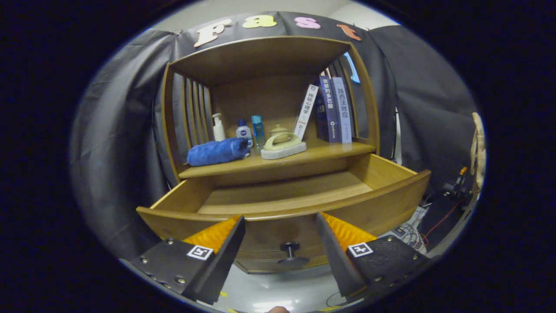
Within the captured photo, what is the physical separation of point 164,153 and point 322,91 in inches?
31.11

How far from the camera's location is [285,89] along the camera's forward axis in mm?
572

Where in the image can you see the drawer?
(282, 206)

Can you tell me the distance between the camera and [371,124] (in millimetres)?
322

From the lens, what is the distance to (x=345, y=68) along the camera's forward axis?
1.121 ft

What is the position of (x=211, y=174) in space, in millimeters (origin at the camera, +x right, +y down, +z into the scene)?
(-162, 31, 301)

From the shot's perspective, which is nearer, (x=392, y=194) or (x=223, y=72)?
(x=392, y=194)

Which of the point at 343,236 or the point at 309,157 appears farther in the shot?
the point at 309,157

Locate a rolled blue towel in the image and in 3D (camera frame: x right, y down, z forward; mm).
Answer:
(215,151), at (-171, -33, 341)

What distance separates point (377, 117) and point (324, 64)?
0.359 m

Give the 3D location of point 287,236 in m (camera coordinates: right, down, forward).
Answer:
(0.007, 0.100, 0.148)

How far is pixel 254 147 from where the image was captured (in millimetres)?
562

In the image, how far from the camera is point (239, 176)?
0.453 meters

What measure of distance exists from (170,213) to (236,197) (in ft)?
0.818

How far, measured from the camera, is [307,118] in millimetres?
456

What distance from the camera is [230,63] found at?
0.344 metres

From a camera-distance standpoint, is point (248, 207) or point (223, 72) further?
point (223, 72)

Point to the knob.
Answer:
(290,251)

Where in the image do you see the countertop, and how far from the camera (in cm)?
(321, 152), 34.3 cm

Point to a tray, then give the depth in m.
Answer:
[282,147], 0.343 m

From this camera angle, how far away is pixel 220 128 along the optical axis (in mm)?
515

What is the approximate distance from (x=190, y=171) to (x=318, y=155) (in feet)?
1.066
